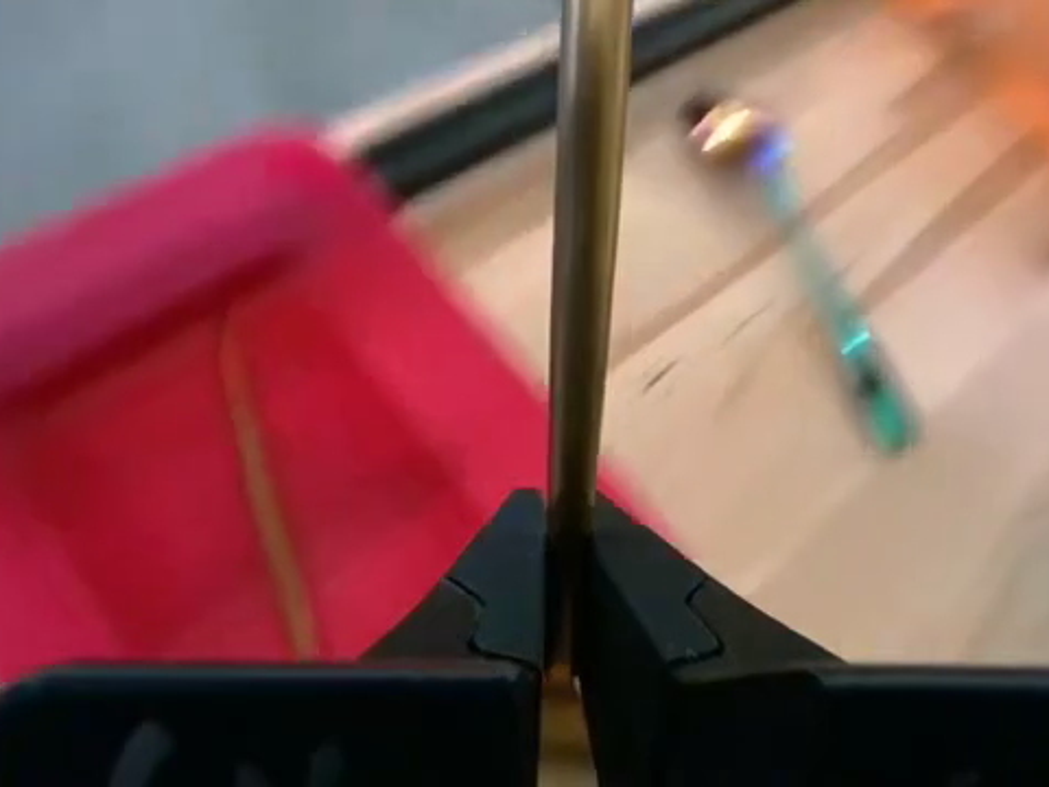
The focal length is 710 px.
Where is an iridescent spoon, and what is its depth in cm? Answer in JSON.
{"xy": [737, 134], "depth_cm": 30.5}
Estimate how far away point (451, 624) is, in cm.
6.4
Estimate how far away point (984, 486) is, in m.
0.270
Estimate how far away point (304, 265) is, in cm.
24.2
